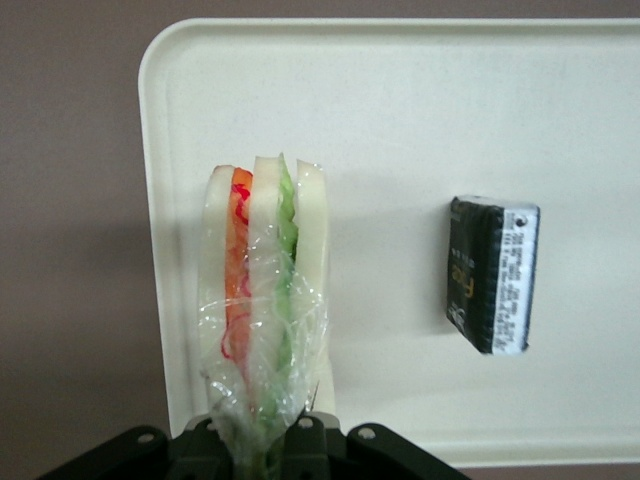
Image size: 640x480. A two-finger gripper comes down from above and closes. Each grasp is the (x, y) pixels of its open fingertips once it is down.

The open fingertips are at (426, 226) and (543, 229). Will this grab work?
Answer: Yes

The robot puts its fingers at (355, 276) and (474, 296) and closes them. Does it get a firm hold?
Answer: No

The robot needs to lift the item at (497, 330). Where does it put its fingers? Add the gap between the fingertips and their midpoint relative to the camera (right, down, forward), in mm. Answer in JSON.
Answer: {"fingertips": [[419, 274], [541, 280]], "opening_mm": 68, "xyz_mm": [87, 18, 212]}

